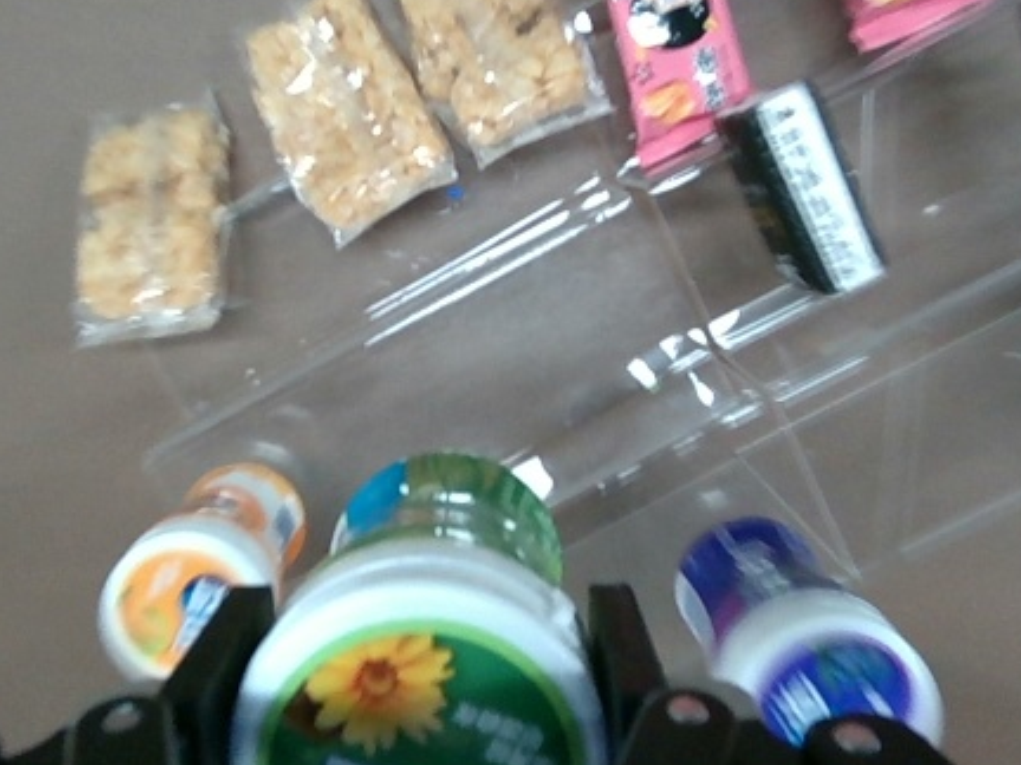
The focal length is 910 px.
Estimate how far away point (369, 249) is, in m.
0.455
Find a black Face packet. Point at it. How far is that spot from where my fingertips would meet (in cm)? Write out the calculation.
Where the fingertips would meet: at (438, 618), depth ≈ 15.5 cm
Black Face packet: at (797, 185), depth ≈ 31.3 cm
Ahead = object depth − fingertip depth = 31.3 − 15.5 = 15.8 cm
Right of the fingertips ≈ 11.4 cm
Down from the fingertips ≈ -9.5 cm
Distance = √(ahead² + right² + down²) = √(15.8² + 11.4² + (-9.5)²) = 21.7 cm
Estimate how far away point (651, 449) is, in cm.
46.8
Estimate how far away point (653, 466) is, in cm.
46.9
